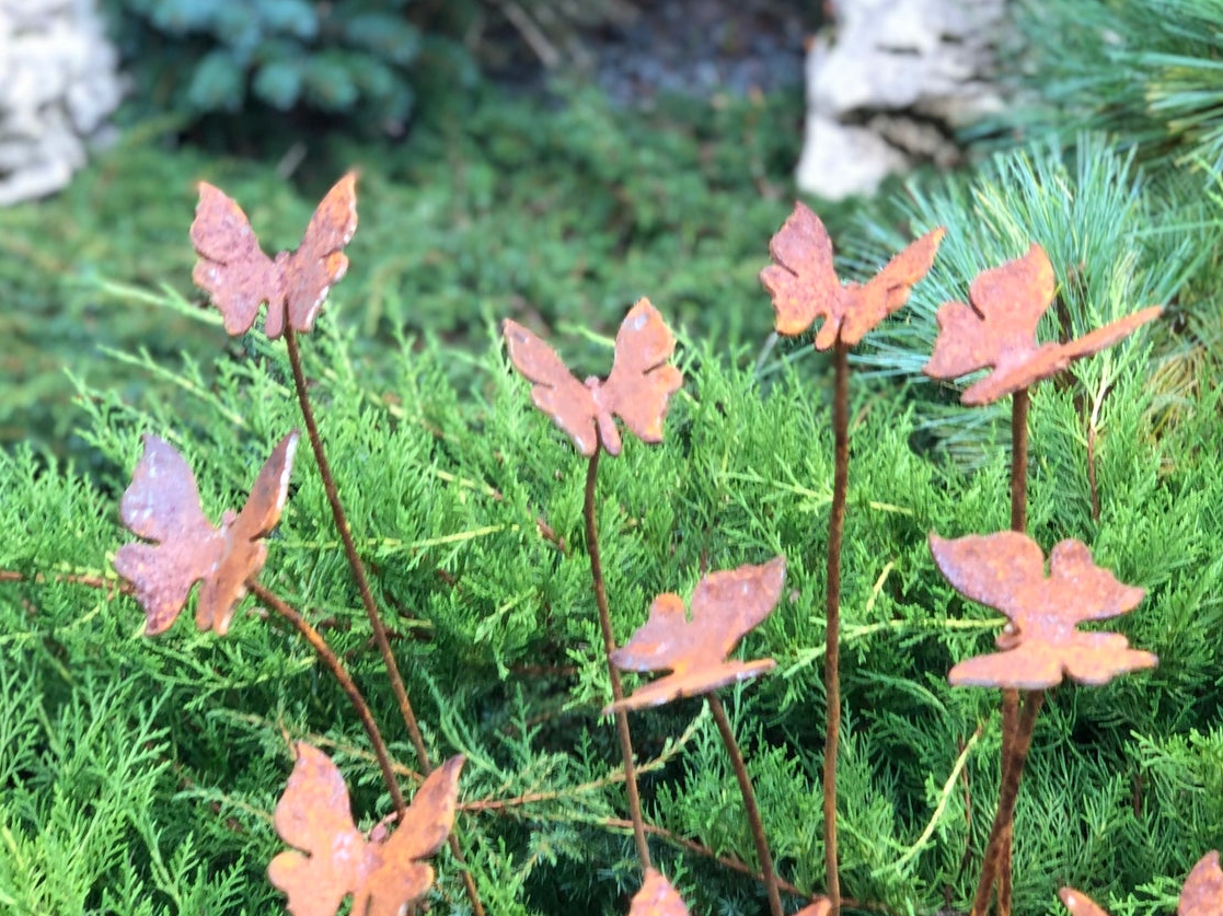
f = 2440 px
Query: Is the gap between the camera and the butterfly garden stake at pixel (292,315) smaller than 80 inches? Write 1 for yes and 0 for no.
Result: 1
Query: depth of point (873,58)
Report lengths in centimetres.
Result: 229.7 centimetres
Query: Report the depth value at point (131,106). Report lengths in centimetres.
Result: 253.4 centimetres
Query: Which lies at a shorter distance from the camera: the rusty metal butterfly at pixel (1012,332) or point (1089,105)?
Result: the rusty metal butterfly at pixel (1012,332)
